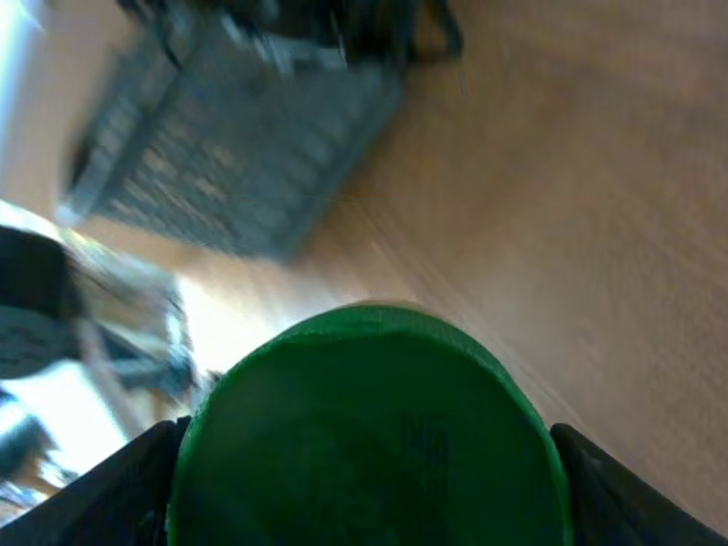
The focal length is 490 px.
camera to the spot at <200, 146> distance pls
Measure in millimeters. about 554mm
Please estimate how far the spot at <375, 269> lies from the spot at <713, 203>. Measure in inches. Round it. about 13in
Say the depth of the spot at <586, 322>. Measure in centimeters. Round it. about 38cm
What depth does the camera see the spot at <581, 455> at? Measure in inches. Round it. about 3in
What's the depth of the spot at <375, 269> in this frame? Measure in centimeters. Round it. about 58cm
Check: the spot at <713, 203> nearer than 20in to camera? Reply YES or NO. YES
